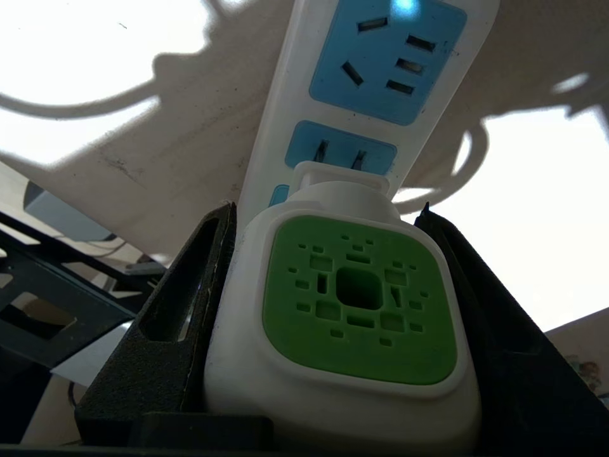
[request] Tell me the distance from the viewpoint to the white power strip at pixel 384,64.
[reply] ~11.2 centimeters
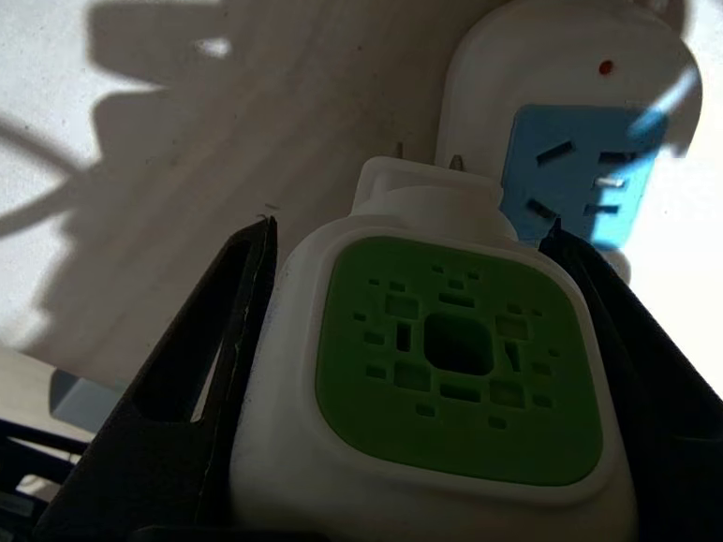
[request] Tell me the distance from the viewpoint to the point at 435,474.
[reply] ~7.0 centimeters
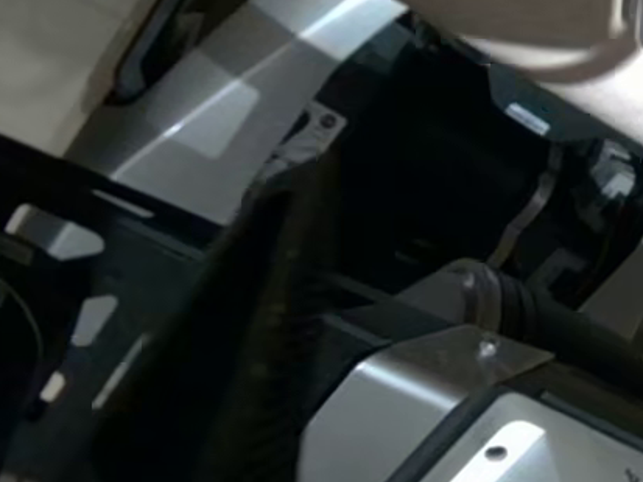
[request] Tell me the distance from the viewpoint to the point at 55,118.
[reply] ~110.5 centimeters
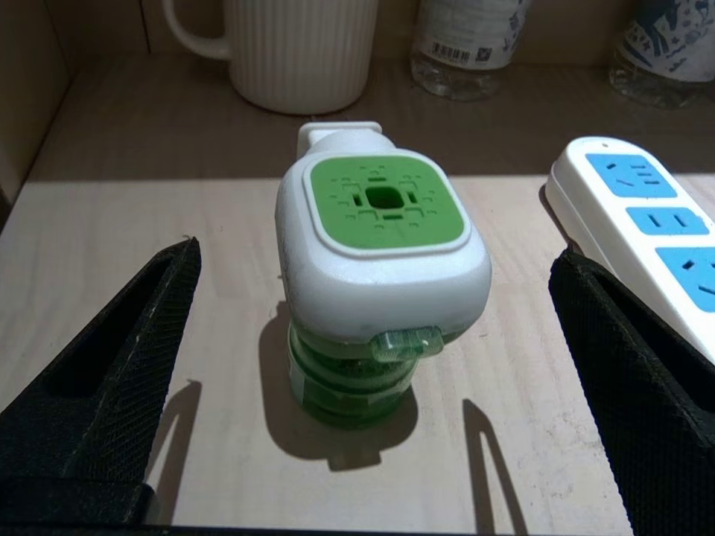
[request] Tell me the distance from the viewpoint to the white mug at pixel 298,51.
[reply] ~26.3 centimeters
